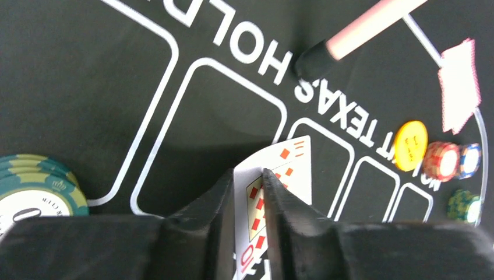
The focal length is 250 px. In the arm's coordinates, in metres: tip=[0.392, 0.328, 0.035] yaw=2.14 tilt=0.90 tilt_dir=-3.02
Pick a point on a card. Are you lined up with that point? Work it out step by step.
Card: at (285, 157)
Spot straight below the gripper: (248, 188)
Offset right in the picture ≈ 0.032 m
Offset up in the picture ≈ 0.017 m
Picture right, in the arm's axes = (cos(yaw), sin(yaw)) = (cos(2.14), sin(2.14)) = (-0.539, 0.842)
Picture up, in the arm's axes = (-sin(yaw), cos(yaw)) = (-0.842, -0.539)
Move = offset right × picture right + offset up × picture up = 0.032 × (-0.539, 0.842) + 0.017 × (-0.842, -0.539) = (-0.032, 0.018) m
Goal = tip + move = (0.392, 0.328) + (-0.032, 0.018) = (0.360, 0.346) m
Distance to move = √((-0.032)² + 0.018²) = 0.037 m
Lined up (within 0.02 m)? 0.037 ≥ 0.02, so no
